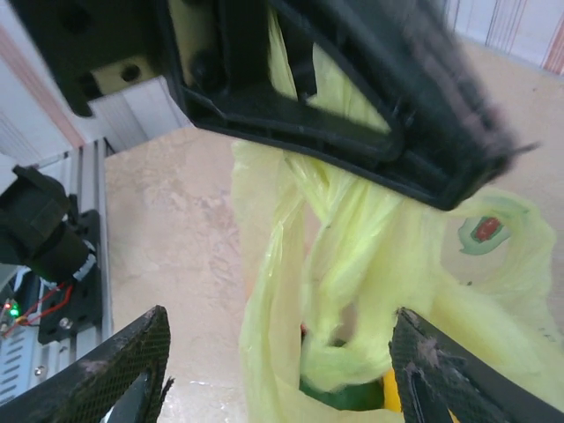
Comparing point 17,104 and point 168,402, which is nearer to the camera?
point 168,402

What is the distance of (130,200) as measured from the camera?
53.2 cm

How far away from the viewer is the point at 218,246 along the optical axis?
0.436m

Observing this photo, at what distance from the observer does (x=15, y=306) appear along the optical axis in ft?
1.404

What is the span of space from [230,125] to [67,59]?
0.140 ft

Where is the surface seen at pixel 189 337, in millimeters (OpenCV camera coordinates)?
(-95, 134, 361)

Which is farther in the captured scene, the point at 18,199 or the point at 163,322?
the point at 18,199

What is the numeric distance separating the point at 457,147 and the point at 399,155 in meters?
0.013

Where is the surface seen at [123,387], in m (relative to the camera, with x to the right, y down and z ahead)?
(-0.033, 0.038, 0.074)

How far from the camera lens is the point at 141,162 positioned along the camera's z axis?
59.5cm

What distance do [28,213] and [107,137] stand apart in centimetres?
37.3

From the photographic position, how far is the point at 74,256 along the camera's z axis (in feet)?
1.384

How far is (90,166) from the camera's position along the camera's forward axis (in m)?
0.619

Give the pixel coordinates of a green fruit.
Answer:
[338,398]

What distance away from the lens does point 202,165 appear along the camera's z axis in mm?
556

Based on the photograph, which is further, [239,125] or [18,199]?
[18,199]

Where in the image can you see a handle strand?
(353, 203)

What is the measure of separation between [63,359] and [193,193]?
0.257 meters

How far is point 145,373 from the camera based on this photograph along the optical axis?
85mm
